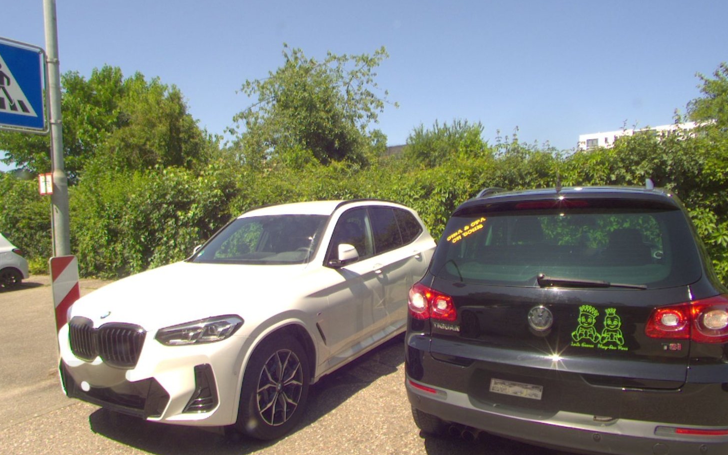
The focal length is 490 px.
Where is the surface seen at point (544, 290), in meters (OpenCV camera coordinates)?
(0.87, 0.30, 2.45)

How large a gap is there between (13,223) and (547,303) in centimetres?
1673

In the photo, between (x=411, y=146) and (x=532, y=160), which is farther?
(x=411, y=146)

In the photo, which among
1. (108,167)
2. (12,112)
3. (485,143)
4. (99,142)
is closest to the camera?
(12,112)

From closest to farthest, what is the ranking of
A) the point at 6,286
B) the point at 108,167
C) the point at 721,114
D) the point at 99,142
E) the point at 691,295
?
the point at 691,295 < the point at 721,114 < the point at 6,286 < the point at 108,167 < the point at 99,142

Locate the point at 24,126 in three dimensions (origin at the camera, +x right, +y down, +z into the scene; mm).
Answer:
(-3264, -935, 4502)

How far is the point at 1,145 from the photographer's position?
23.3 metres

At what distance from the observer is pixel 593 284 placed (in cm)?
241

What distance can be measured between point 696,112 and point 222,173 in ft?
31.9

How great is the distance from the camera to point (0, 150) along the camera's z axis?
23.3m

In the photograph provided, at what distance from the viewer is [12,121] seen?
14.4 feet

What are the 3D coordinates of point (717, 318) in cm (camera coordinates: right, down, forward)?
(160, 40, 235)

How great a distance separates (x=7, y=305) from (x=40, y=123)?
6157 mm

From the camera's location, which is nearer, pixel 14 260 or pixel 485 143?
pixel 14 260

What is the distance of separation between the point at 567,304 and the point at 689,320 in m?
0.53

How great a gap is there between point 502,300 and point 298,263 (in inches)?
73.7

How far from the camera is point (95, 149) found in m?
24.1

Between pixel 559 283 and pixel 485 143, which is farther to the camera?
pixel 485 143

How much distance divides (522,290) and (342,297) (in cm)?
194

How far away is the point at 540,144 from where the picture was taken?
312 inches

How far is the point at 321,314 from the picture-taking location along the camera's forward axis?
379 centimetres

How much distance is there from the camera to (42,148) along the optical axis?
77.0ft

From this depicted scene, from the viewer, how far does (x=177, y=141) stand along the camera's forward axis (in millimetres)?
16924
